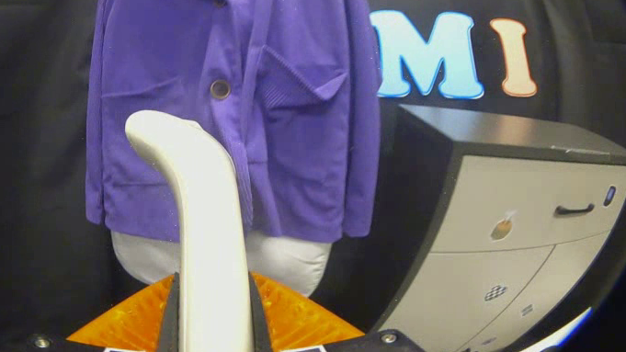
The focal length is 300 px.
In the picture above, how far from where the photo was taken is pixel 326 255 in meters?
0.399

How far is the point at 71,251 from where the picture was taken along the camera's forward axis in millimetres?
772

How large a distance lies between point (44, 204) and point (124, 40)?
30.03 inches

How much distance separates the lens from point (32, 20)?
454 millimetres

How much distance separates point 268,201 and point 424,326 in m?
0.399

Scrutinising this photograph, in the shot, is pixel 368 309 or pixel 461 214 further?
pixel 368 309

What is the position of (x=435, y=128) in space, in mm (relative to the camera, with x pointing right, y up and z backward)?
(164, 64, -368)

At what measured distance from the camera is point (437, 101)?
0.838 meters

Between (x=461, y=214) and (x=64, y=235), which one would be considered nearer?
(x=461, y=214)

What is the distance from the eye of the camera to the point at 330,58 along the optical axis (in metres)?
0.315

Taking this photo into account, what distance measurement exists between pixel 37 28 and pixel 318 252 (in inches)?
38.17

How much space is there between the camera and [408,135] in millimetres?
478

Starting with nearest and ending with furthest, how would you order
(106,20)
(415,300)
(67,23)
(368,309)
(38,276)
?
(106,20), (415,300), (368,309), (67,23), (38,276)

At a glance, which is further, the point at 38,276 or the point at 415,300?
the point at 38,276

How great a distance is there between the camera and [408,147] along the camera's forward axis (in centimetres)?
47.3

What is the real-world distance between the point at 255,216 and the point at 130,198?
0.195 meters

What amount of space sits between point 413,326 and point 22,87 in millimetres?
1138

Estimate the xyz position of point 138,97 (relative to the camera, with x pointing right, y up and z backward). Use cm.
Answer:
(-22.2, 11.7, -33.0)

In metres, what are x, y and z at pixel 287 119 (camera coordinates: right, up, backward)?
(-0.027, 0.071, -0.322)

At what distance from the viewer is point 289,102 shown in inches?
12.18

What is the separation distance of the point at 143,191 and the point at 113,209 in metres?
0.080

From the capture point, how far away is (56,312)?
2.336ft

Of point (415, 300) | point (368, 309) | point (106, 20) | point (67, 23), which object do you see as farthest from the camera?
point (67, 23)
